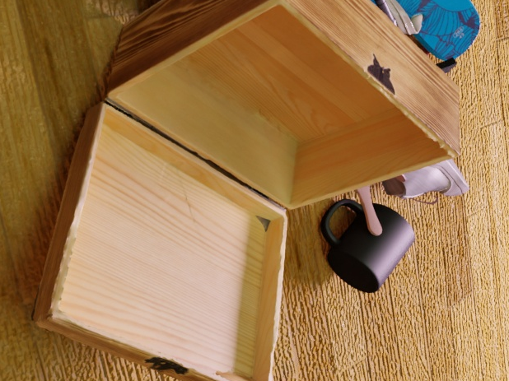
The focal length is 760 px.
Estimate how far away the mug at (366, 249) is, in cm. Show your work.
Edges: (323, 214), (395, 267)
Real size ≈ 11.5 cm
Apparent size = √((395 − 323)² + (267 − 214)²) = 89 px
Depth = focal length × real size ÷ apparent size = 760 × 11.5 ÷ 89 = 98.2 cm
